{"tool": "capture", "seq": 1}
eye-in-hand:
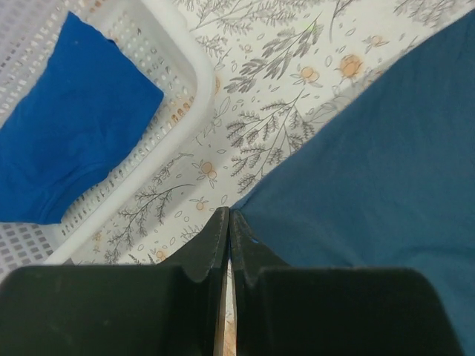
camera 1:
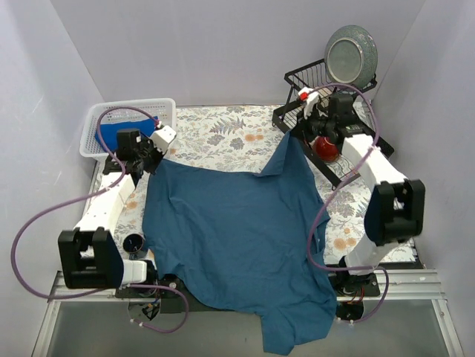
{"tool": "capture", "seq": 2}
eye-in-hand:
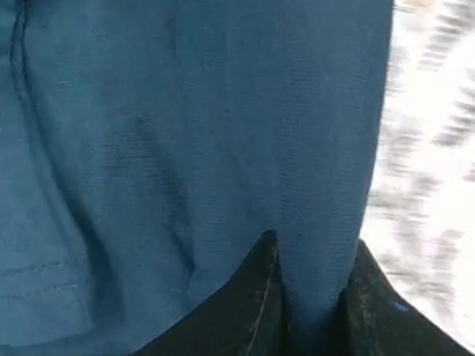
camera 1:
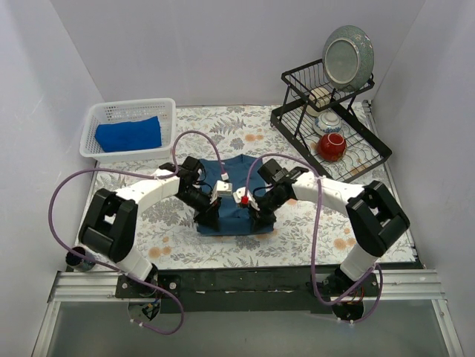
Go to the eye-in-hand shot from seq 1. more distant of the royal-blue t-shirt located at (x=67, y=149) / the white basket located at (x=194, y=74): The royal-blue t-shirt.
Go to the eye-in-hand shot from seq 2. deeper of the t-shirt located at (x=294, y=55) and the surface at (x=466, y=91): The surface at (x=466, y=91).
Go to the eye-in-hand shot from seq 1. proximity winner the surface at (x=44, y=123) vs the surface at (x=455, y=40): The surface at (x=455, y=40).
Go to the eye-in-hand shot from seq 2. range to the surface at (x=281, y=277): 116 mm.
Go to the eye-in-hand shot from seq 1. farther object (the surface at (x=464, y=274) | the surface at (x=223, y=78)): The surface at (x=223, y=78).
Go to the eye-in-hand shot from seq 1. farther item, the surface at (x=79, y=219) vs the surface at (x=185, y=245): The surface at (x=79, y=219).
